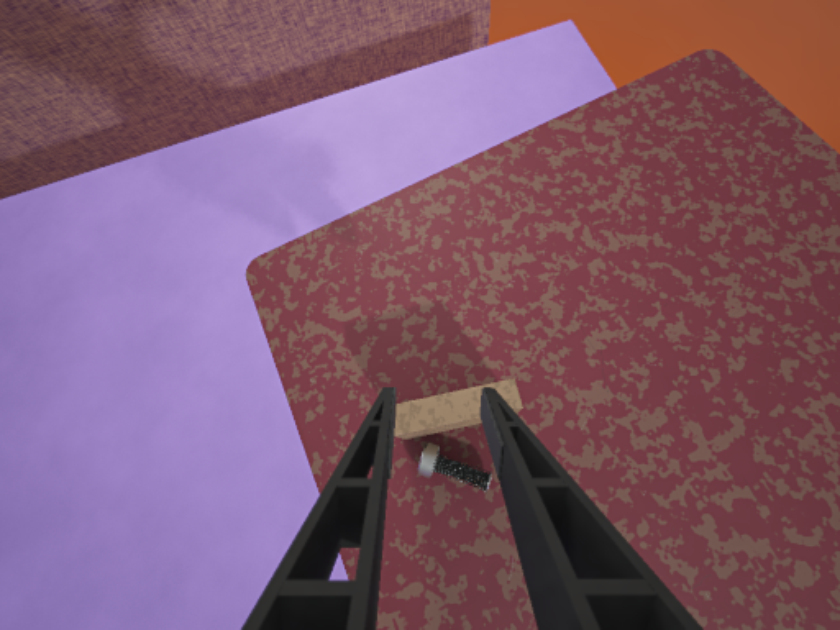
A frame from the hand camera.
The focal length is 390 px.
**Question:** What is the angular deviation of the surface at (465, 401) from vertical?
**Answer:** 90 degrees

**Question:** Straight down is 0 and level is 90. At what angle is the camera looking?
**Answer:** 21 degrees

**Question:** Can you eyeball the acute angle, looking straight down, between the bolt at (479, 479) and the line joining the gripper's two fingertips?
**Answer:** 19 degrees

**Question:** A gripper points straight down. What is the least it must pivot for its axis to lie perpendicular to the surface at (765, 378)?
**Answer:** 0 degrees

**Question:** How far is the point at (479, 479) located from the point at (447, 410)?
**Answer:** 5 centimetres

